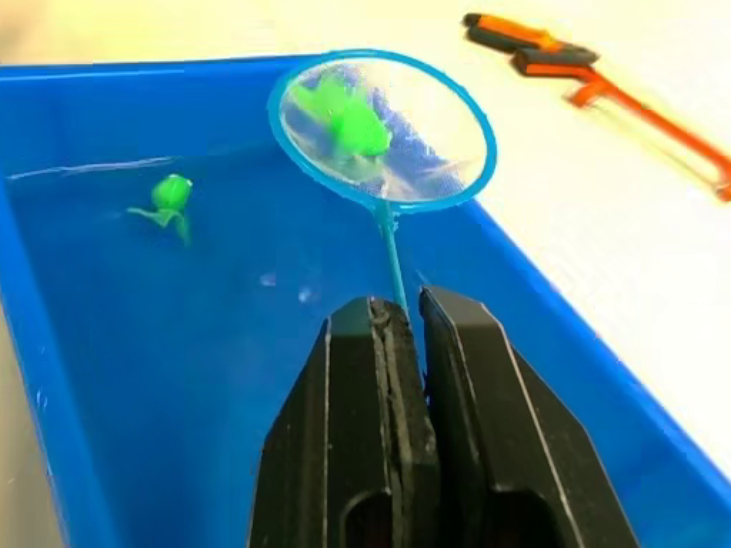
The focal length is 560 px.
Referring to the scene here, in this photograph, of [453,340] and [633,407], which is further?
[633,407]

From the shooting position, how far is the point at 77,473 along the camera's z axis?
0.130 m

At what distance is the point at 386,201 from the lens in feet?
0.531

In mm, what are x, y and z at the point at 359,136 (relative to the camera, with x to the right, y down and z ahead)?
(-2, -44, 178)

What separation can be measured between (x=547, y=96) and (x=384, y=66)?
439 mm

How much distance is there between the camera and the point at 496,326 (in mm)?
77

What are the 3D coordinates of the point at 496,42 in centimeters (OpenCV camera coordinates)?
(14.2, -25.2, 60.0)

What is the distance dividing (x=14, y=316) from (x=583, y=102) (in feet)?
1.870

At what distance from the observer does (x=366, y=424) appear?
0.202 ft

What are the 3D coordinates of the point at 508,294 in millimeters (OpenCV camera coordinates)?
(62, 9, 242)

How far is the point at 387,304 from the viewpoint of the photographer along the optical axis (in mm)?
87

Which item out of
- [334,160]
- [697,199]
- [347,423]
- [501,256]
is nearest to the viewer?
[347,423]

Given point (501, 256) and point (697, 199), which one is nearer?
point (501, 256)

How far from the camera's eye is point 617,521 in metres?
0.057

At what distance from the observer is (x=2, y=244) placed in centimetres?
16.8

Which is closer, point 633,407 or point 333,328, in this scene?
point 333,328

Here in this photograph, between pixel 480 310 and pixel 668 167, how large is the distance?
1.840 ft

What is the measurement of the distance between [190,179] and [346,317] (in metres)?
0.212

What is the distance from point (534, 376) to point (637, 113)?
0.627 meters

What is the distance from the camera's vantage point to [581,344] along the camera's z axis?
223 mm

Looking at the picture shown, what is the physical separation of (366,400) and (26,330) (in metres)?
0.127

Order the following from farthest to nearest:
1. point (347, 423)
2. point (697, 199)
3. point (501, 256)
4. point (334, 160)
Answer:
1. point (697, 199)
2. point (501, 256)
3. point (334, 160)
4. point (347, 423)

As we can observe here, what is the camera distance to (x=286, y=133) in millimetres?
169
